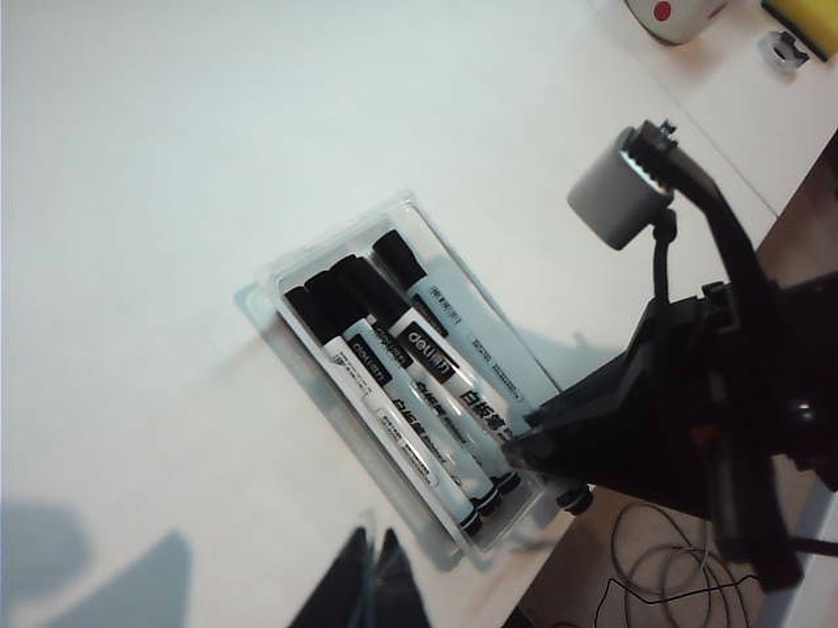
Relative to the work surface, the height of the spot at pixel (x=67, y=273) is 0.000 meters.
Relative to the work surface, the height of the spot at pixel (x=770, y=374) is 0.158 meters.
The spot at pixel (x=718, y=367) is 0.146 meters above the work surface.
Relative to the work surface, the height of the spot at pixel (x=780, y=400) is 0.157 meters.
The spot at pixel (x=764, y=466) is 0.154 meters above the work surface.
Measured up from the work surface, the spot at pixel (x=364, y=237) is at 0.015 meters.
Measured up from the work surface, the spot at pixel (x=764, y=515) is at 0.162 meters.
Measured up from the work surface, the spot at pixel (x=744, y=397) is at 0.151 meters.
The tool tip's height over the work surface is 0.174 meters.
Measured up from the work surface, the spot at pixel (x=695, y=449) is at 0.136 meters.
